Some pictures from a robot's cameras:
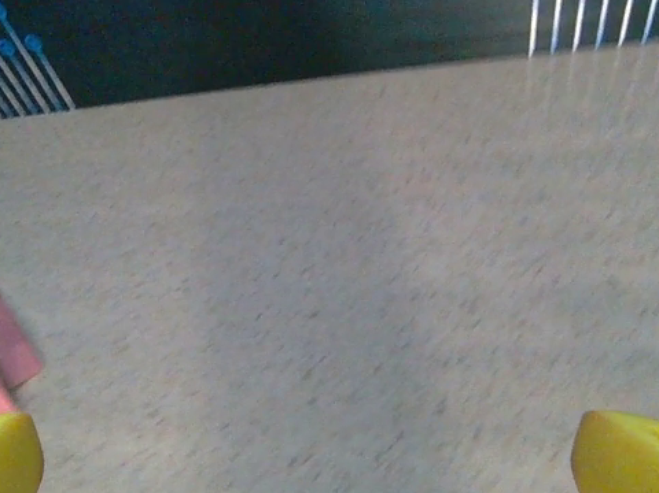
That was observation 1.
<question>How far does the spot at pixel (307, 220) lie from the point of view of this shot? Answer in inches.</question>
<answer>16.5</answer>
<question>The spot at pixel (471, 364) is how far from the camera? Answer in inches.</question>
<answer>12.5</answer>
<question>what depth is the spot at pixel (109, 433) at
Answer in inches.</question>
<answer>13.0</answer>
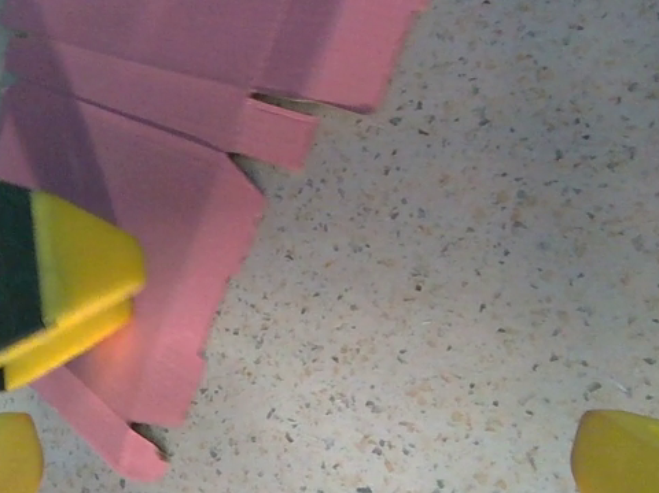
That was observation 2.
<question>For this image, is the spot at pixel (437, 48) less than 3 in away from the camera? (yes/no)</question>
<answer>no</answer>
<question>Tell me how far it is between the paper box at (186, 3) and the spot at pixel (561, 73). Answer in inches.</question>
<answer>7.1</answer>
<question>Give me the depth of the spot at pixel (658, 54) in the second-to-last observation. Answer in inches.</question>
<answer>18.4</answer>
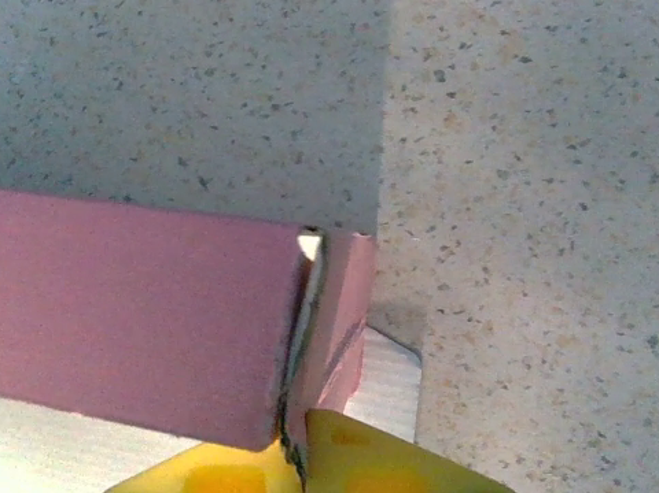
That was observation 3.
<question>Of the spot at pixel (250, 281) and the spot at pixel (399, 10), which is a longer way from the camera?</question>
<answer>spot at pixel (399, 10)</answer>
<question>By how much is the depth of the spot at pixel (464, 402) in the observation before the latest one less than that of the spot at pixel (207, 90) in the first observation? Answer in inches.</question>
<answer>15.8</answer>
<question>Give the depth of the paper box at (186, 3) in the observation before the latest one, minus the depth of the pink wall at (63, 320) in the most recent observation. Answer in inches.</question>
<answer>7.6</answer>
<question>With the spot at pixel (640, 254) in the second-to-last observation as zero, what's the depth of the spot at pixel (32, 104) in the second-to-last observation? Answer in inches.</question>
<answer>6.5</answer>
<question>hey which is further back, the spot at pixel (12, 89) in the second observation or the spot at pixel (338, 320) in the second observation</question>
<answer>spot at pixel (12, 89) in the second observation</answer>
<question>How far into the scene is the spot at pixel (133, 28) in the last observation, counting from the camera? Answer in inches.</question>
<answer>8.0</answer>
